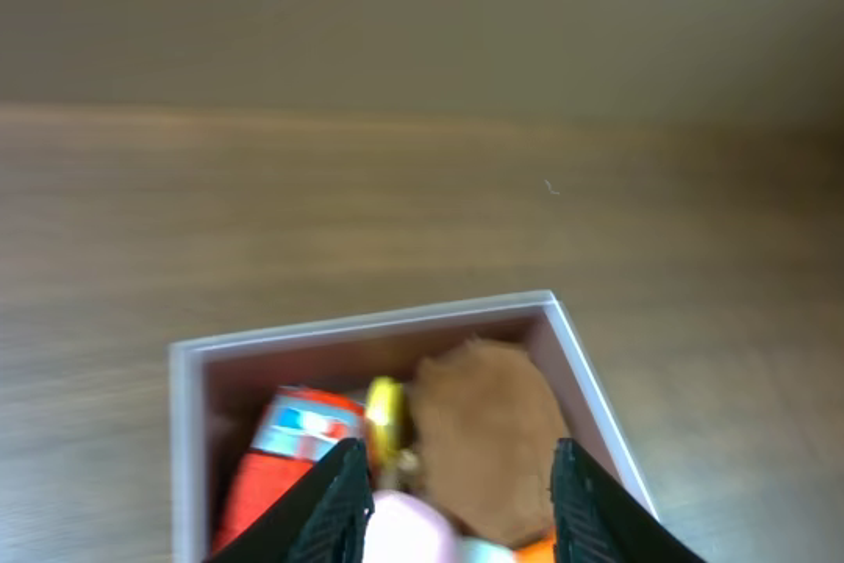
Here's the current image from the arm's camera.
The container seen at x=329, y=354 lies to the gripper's left.
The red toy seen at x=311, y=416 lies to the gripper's left.
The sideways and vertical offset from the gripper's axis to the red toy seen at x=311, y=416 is 0.07m to the left and 0.09m down.
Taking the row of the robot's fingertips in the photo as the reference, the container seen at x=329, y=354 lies above it.
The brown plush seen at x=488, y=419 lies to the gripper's right.
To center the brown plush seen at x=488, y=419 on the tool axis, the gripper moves 0.01m to the right and 0.10m down.
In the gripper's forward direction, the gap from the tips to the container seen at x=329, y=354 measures 0.15m.
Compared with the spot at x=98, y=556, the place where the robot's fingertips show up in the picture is higher.
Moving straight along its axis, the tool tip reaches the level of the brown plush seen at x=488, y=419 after 0.12m.
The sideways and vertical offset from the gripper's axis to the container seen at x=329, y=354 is 0.07m to the left and 0.08m down.
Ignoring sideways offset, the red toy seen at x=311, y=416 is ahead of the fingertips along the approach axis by 0.11m.
